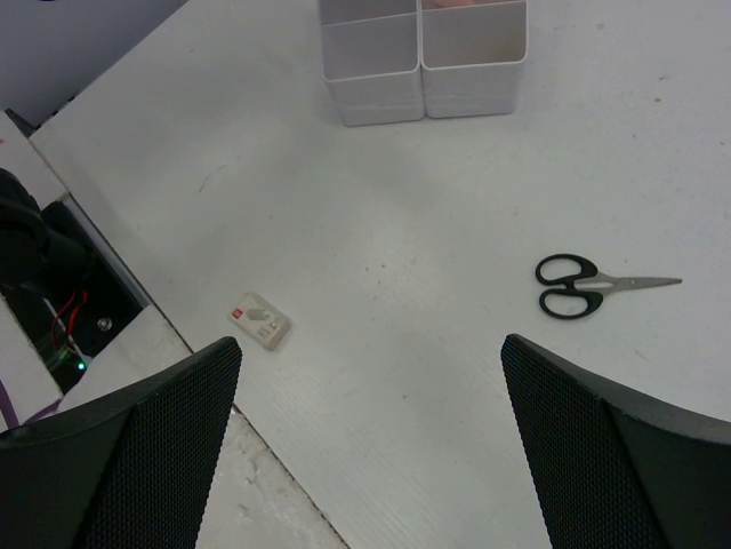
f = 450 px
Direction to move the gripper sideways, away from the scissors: left.
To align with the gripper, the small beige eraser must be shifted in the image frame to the right.
